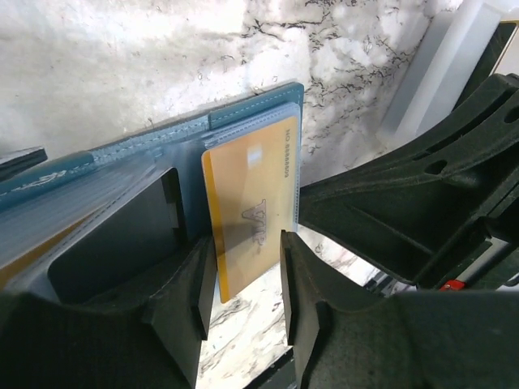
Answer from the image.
**If I'm looking through this camera, how far away is the gold credit card at column 251, row 170?
a. 39.6cm
b. 13.7cm
c. 23.3cm
d. 67.3cm**
b

**how far sideways is the gold credit card at column 251, row 170 from the tool tip
(in cm)**
0.2cm right

